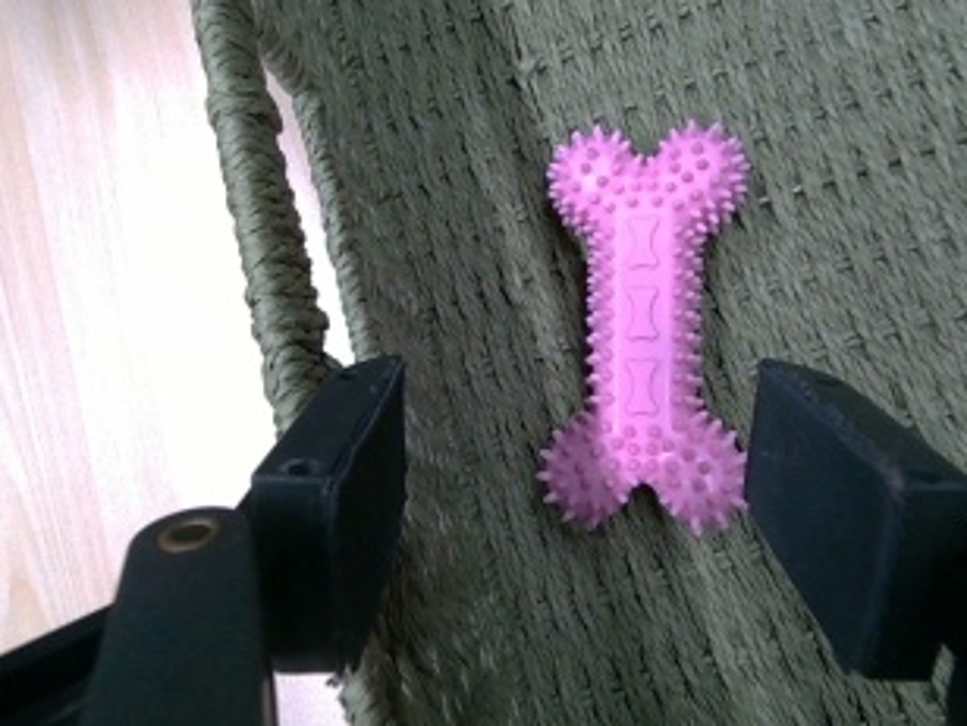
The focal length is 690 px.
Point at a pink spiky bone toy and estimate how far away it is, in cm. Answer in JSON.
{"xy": [642, 205], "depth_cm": 19.7}
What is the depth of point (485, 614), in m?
0.198
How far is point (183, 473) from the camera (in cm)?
24.1
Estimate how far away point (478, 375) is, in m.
0.224
